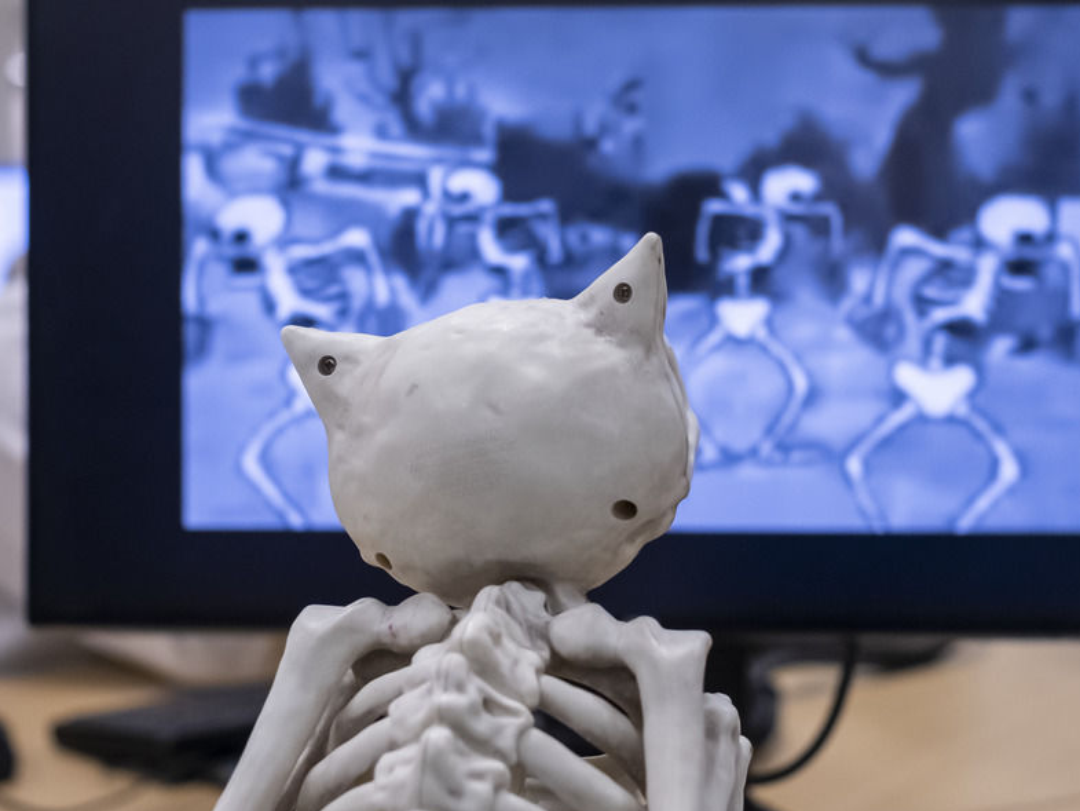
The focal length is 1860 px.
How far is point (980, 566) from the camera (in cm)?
107.1
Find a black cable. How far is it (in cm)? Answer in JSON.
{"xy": [68, 808], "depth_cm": 126.8}
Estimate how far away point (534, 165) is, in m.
1.077
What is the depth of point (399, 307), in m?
1.075
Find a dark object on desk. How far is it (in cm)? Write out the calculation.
Pixel: (171, 734)
Edges: (58, 744), (255, 723)
Apparent span = √((255 - 58)² + (744 - 723)²) = 198 px
Real span ≈ 14.1 cm
Depth = focal length × real span / apparent span = 1860 × 14.1 / 198 = 132.5 cm
